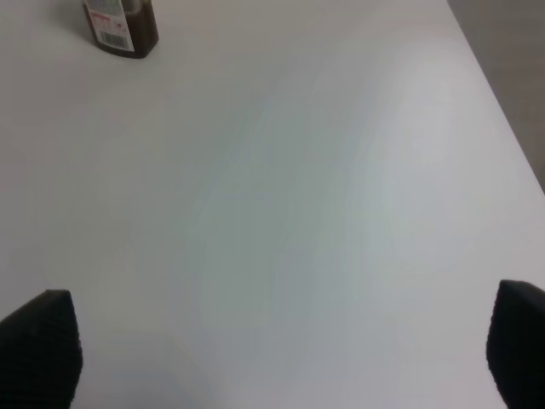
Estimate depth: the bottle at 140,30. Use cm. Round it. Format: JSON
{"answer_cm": 47}

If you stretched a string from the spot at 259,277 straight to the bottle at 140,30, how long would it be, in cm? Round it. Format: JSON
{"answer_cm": 27}

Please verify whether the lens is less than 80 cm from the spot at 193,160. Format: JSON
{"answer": true}

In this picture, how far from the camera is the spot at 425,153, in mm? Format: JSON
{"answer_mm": 432}

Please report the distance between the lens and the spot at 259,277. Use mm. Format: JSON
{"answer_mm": 352}

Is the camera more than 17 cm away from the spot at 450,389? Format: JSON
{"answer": true}

